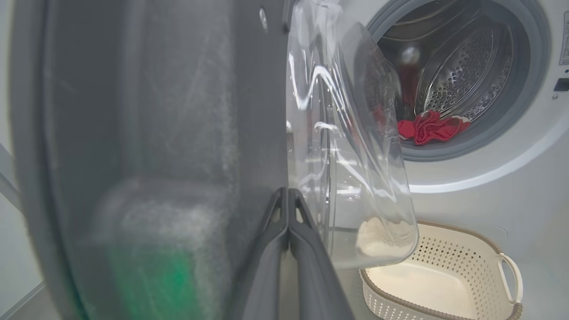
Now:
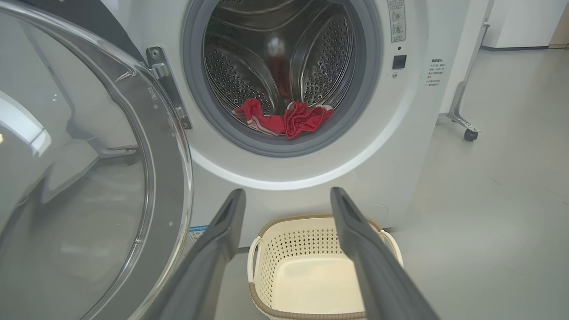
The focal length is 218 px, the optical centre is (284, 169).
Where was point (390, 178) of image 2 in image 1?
[523, 202]
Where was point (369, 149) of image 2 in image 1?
[506, 167]
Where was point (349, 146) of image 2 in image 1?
[483, 160]
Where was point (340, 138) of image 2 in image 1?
[475, 150]
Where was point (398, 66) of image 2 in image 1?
[562, 88]
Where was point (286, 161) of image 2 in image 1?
[411, 164]
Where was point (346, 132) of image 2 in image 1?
[484, 146]
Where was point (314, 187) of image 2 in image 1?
[431, 195]
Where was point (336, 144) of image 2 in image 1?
[469, 156]
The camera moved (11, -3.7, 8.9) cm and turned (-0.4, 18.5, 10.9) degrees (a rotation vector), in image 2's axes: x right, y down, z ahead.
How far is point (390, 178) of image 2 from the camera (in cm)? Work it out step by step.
Same point in image 1: (523, 202)
Lens distortion: too large to triangulate
Depth by eye ~ 51.1 cm
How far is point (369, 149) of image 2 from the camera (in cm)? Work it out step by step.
Same point in image 1: (506, 167)
Lens distortion: too large to triangulate
Depth by eye ~ 46.9 cm
